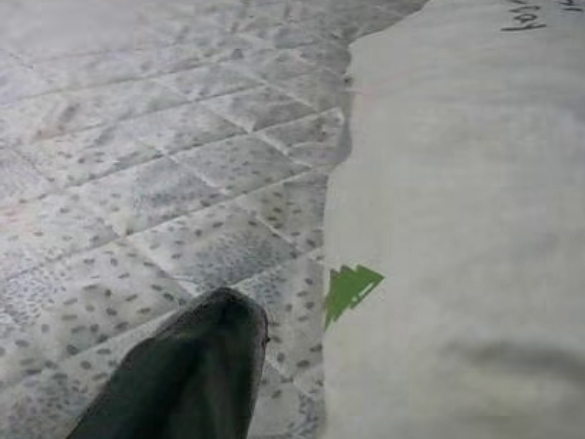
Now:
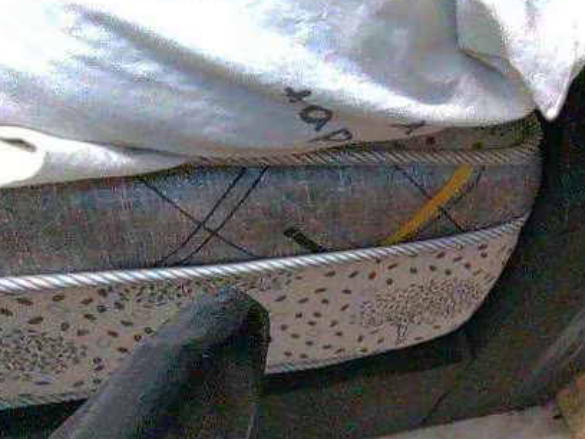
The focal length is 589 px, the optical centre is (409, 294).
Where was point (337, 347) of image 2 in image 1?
out of view
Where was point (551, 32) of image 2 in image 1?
out of view
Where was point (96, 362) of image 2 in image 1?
out of view
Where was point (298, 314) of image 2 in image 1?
out of view
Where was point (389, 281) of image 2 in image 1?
out of view
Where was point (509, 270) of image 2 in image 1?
out of view
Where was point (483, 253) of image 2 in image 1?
out of view
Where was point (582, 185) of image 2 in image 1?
out of view
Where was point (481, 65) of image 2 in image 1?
out of view
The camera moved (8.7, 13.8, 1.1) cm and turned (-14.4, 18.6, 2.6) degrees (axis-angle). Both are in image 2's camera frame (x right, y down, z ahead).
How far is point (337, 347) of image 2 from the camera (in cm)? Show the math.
In image 1: out of view, so can't triangulate
Estimated depth: about 48.5 cm
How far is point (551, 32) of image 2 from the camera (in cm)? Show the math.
In image 1: out of view, so can't triangulate
Estimated depth: about 26.5 cm
